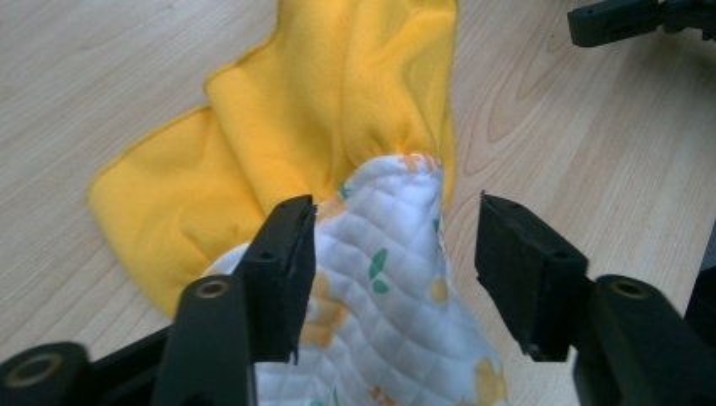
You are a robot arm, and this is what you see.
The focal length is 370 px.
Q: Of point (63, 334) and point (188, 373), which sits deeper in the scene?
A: point (63, 334)
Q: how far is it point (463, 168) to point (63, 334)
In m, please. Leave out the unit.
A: 0.210
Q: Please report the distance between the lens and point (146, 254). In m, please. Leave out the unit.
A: 0.155
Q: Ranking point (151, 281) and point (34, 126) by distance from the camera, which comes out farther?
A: point (34, 126)
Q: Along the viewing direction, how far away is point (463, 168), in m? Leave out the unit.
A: 0.207
